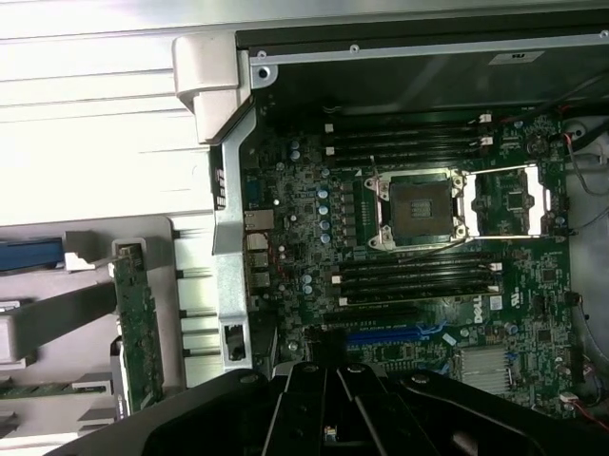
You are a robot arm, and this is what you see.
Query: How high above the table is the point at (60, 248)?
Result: Its height is 4.1 centimetres.
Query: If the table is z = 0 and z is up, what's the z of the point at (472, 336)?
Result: It's 1.6 centimetres up.
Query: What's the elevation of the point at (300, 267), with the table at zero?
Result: It's 1.7 centimetres up.
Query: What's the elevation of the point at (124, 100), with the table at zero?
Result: It's 0.0 centimetres up.
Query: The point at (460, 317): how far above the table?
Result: It's 1.6 centimetres up.
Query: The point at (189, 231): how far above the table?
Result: Its height is 0.0 centimetres.
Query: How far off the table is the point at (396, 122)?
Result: Its height is 1.9 centimetres.
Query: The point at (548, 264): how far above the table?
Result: It's 1.6 centimetres up.
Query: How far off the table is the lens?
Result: It's 36.9 centimetres up.
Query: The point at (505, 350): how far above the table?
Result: It's 1.8 centimetres up.
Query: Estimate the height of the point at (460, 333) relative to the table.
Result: It's 1.6 centimetres up.
